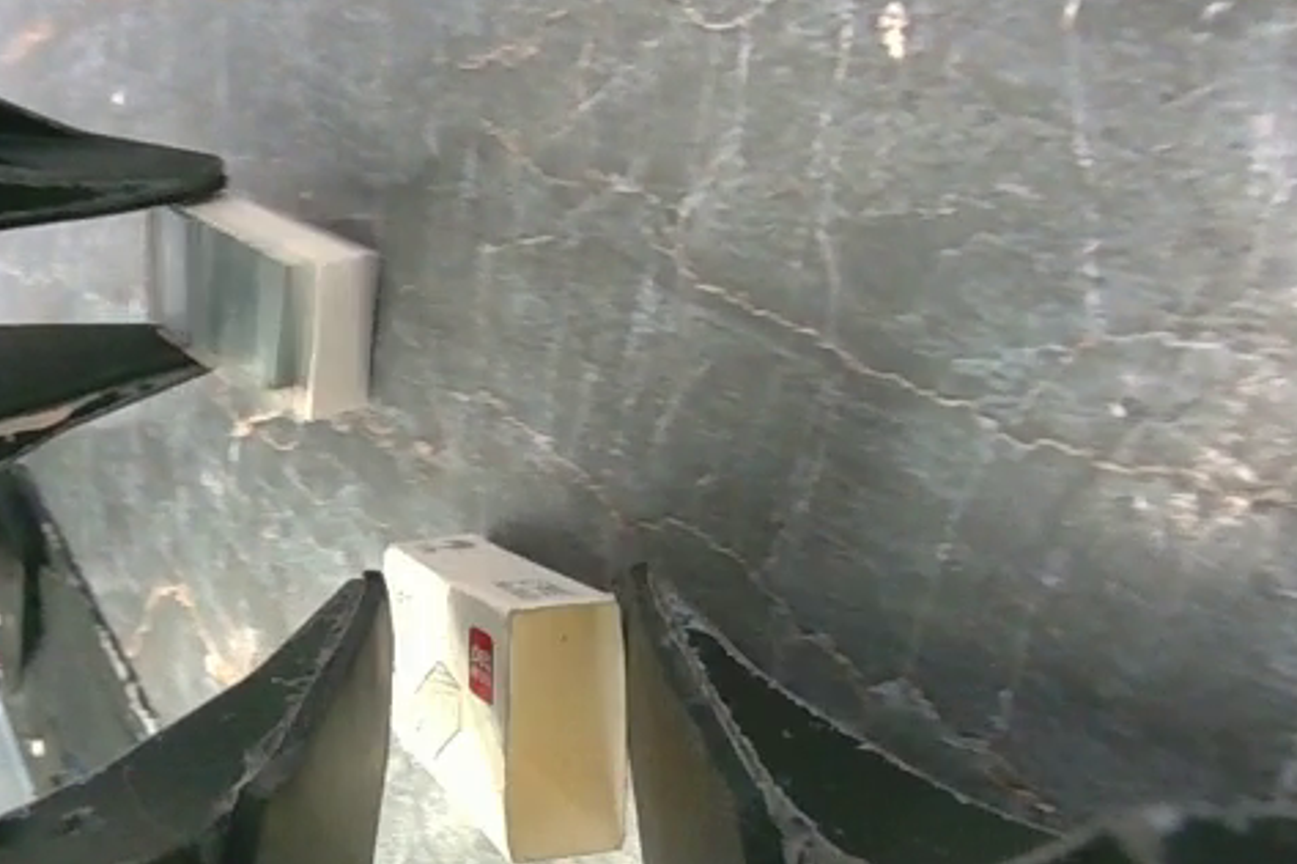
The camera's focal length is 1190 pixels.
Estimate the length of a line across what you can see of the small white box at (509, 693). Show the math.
Actual size ~ 4.3 cm
Endpoints: (499, 550), (521, 859)
Size in pixels = sqrt((521 - 499)**2 + (859 - 550)**2) = 310 px
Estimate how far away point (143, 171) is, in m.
0.217
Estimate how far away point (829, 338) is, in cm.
13.0
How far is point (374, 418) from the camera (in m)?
0.220
